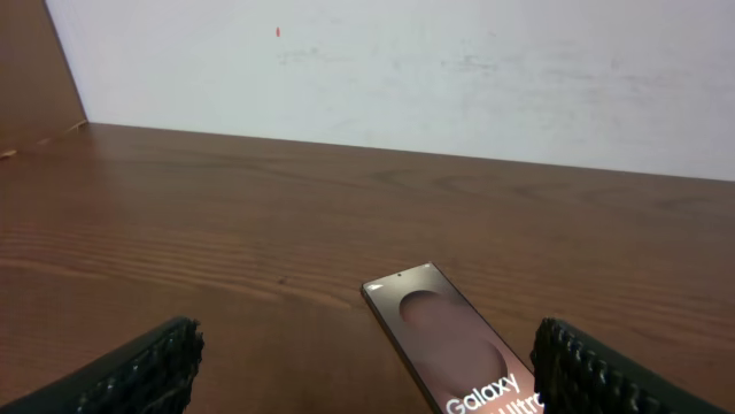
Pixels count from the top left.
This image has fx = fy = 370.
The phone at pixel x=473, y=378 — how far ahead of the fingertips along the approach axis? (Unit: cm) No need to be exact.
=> 11
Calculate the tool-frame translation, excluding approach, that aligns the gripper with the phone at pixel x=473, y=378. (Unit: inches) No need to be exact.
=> right: 3; down: 6
